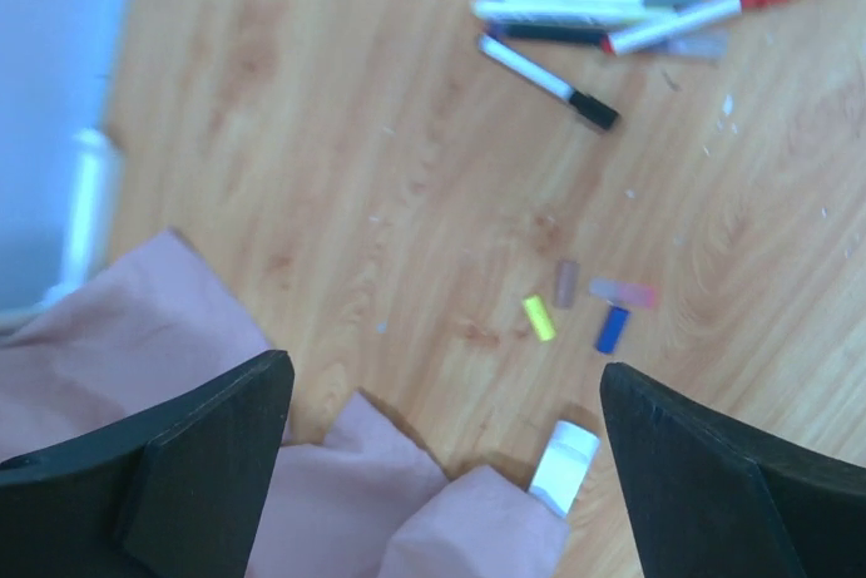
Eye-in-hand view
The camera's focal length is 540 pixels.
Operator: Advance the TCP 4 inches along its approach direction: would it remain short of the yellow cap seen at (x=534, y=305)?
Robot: Yep
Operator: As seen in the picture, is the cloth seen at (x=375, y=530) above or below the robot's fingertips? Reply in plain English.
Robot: In the picture, the cloth seen at (x=375, y=530) is below the robot's fingertips.
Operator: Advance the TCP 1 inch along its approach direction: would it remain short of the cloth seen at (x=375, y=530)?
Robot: Yep
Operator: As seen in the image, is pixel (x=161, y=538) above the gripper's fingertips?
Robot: Nope.
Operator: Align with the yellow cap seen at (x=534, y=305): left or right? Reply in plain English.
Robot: Looks like right.
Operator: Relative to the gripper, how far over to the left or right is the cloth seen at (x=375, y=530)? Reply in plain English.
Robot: Approximately 2.2 inches to the left.
